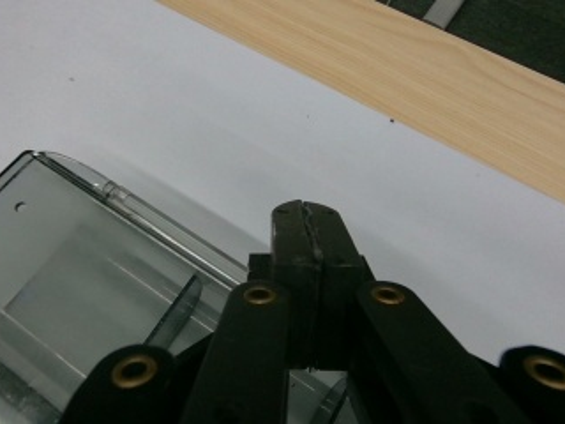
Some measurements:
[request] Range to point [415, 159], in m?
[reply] 0.178
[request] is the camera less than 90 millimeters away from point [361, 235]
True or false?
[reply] false
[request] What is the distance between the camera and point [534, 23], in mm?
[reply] 1098
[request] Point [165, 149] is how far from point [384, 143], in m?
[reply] 0.101
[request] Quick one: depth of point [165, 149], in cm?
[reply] 17.3
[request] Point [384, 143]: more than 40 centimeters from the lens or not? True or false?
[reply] false
